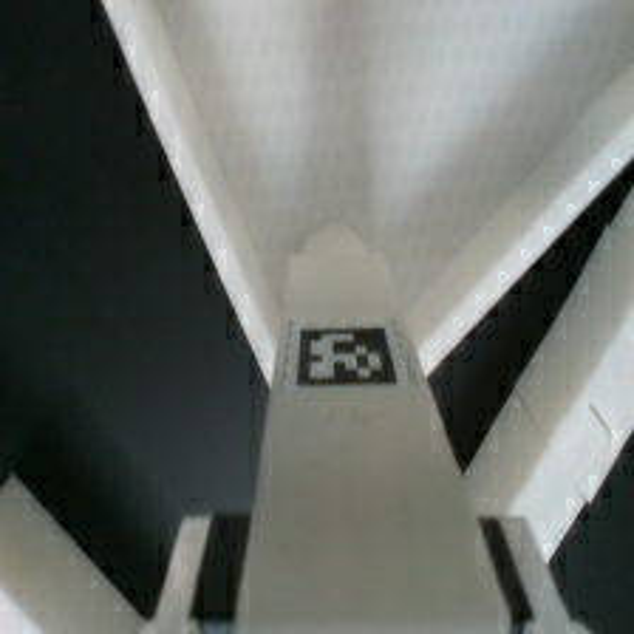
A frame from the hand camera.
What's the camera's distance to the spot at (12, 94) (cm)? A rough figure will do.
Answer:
17 centimeters or so.
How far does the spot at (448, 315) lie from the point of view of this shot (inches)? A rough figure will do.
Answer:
The depth is 6 inches.
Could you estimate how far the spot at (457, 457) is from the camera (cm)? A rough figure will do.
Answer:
It's roughly 20 centimeters from the lens.
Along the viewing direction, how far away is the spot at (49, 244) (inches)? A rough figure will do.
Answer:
7 inches or so.
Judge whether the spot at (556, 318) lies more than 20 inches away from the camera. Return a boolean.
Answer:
False
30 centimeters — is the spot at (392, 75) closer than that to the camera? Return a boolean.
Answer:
True
